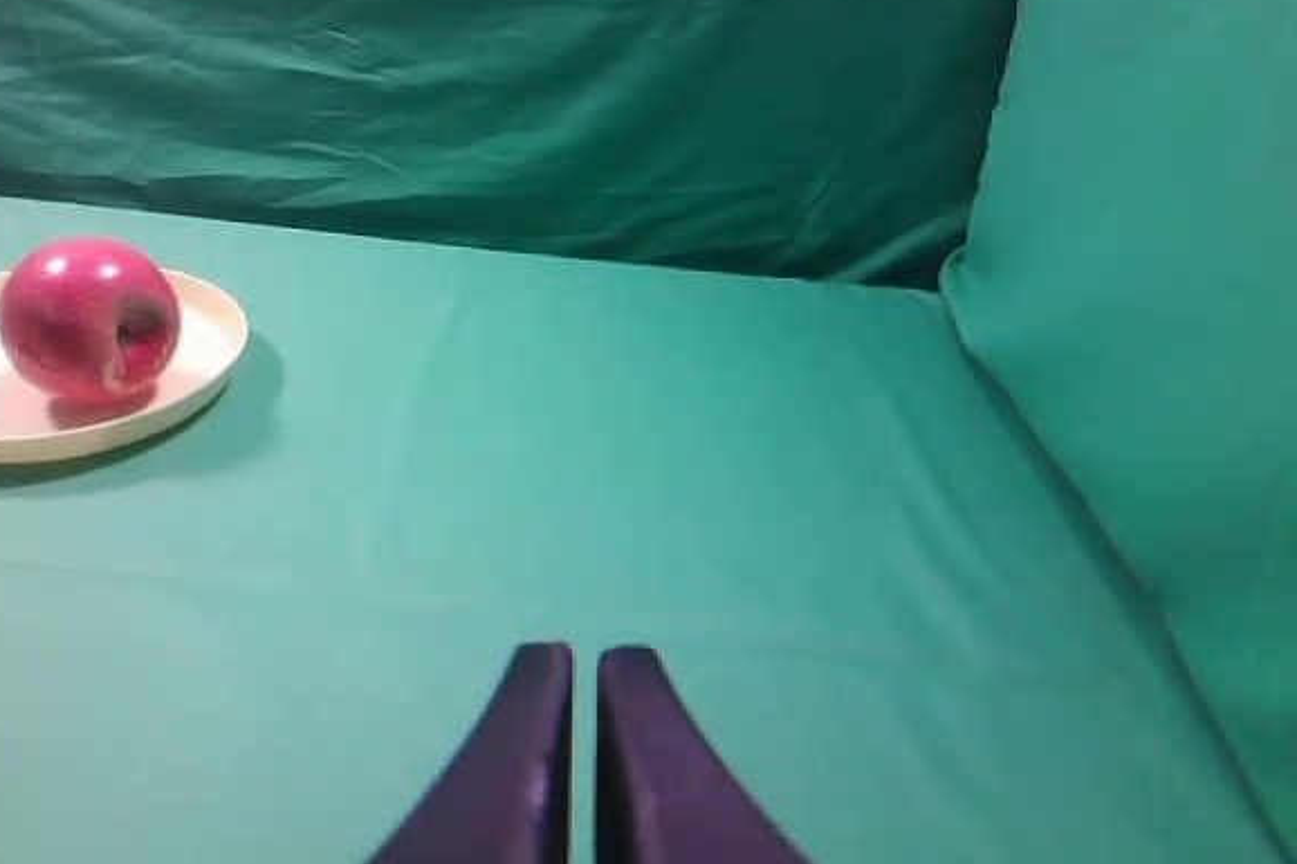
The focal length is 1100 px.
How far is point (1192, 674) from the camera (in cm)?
43.7
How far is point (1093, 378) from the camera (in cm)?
51.9
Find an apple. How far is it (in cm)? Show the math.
Location: (88, 310)
Opposite edges: (88, 239), (88, 402)
Apparent span = 402 − 239 = 163 px
Actual span ≈ 7.6 cm
Depth = focal length × actual span ÷ apparent span = 1100 × 7.6 ÷ 163 = 51.3 cm
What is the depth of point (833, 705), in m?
0.42
